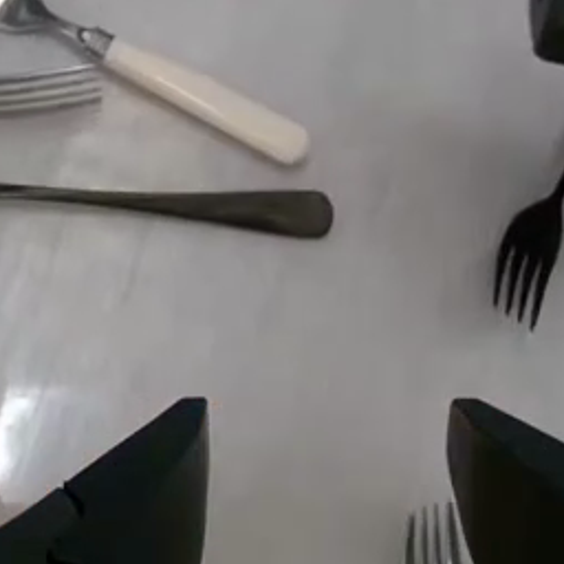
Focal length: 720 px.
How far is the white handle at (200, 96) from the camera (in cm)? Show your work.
True span ~ 8.8 cm
Edge pixels: (108, 47), (307, 153)
Span in the image = sqrt((307 - 108)**2 + (153 - 47)**2) = 225 px
Depth = focal length * true span / span in the image = 720 * 8.8 / 225 = 28.2 cm
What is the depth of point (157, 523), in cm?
7.4
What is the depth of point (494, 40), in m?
0.329
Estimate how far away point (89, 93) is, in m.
0.280
